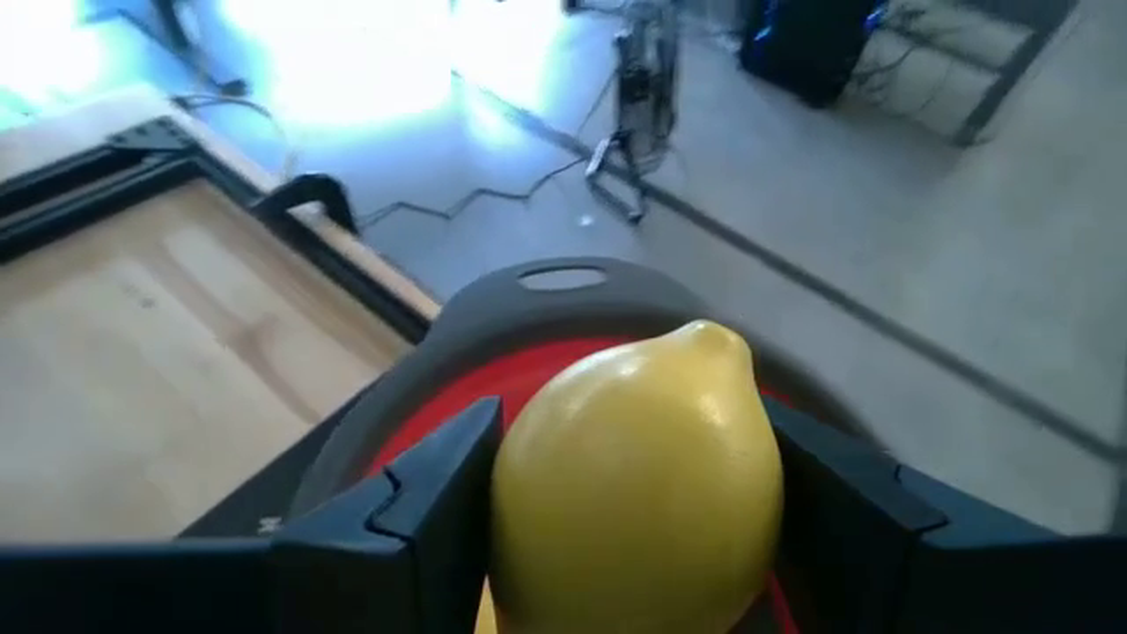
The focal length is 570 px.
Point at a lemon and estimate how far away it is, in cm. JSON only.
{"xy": [608, 513], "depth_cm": 7.4}
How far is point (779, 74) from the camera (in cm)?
254.1
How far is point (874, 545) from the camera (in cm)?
6.5
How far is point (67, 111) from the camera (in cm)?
57.0
